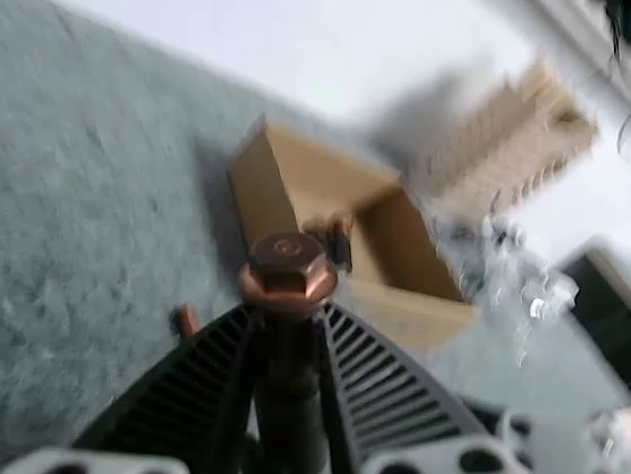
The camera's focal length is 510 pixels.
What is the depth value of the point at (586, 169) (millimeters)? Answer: 823 millimeters
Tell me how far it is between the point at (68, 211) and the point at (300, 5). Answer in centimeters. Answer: 31.0 centimeters
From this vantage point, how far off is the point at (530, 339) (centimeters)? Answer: 51.7 centimeters
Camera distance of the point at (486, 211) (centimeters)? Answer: 63.9 centimeters
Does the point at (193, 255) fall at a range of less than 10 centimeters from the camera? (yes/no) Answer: no
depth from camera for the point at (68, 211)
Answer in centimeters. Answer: 25.7 centimeters
